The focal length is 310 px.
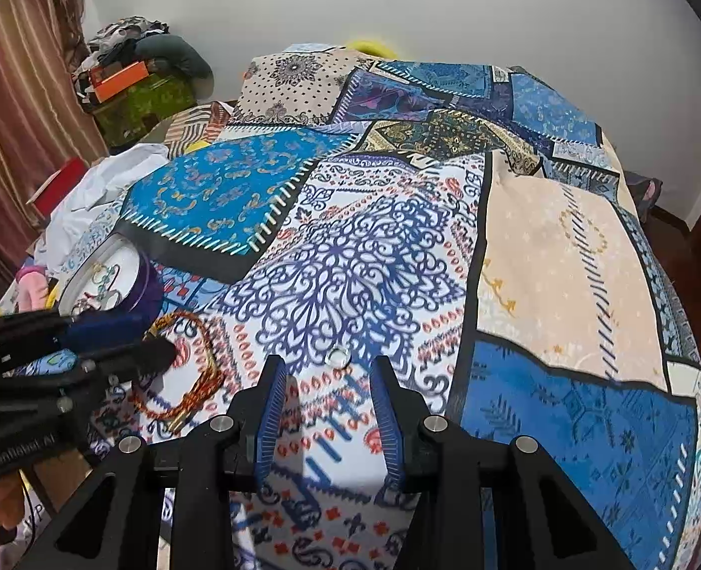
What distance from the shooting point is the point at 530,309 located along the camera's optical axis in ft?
0.525

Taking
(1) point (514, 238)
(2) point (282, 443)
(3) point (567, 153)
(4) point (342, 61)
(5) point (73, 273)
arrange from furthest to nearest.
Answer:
(4) point (342, 61), (3) point (567, 153), (5) point (73, 273), (1) point (514, 238), (2) point (282, 443)

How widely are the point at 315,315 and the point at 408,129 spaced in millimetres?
327

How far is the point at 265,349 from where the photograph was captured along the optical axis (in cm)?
13.8

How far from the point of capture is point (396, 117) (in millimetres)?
396

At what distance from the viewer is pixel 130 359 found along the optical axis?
114 millimetres

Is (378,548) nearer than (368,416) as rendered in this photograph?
Yes

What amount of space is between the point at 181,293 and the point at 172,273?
0.030 meters

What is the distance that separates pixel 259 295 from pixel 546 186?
280 millimetres

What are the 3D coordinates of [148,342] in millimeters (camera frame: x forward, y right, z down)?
(127, -100, 28)

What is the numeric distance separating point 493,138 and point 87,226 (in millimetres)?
838

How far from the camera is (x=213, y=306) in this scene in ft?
0.503

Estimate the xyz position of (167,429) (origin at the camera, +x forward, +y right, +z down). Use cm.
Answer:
(11.1, -8.2, 6.6)

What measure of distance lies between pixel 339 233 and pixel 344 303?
0.149 feet

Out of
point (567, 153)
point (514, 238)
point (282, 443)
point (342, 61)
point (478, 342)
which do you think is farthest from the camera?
point (342, 61)

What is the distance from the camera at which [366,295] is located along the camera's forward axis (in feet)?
0.500

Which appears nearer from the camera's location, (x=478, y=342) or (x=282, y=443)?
(x=282, y=443)

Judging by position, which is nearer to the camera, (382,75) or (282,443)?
(282,443)

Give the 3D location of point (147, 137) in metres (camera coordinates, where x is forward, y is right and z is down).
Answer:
(0.895, -0.762, -0.574)

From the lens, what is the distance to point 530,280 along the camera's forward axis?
17.4 cm

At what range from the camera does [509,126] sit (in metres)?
0.434

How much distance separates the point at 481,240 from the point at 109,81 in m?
1.639

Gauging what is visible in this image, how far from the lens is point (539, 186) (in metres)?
0.247
